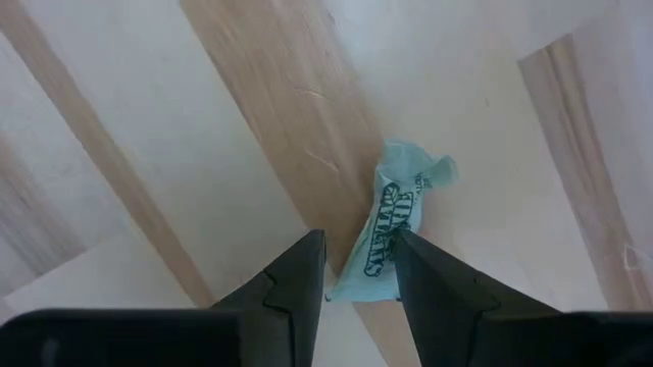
Prompt: Should you shift left or right to be lined up with the crumpled Stevia packet at (x=393, y=220)?
Response: Right for the crumpled Stevia packet at (x=393, y=220).

Prompt: wrist view, how much up or down to line the jaws with the crumpled Stevia packet at (x=393, y=220)?
Response: I'd say 0.8 centimetres up.

